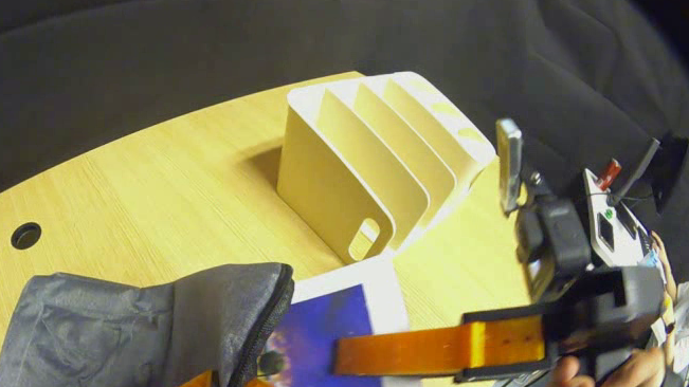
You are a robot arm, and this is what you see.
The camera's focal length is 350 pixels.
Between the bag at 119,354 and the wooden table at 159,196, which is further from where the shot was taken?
The wooden table
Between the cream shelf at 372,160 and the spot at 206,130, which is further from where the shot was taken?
The spot at 206,130
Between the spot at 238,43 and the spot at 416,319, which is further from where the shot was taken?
The spot at 238,43
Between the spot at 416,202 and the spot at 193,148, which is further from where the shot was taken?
The spot at 193,148
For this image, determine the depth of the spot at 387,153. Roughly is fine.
About 0.47 metres
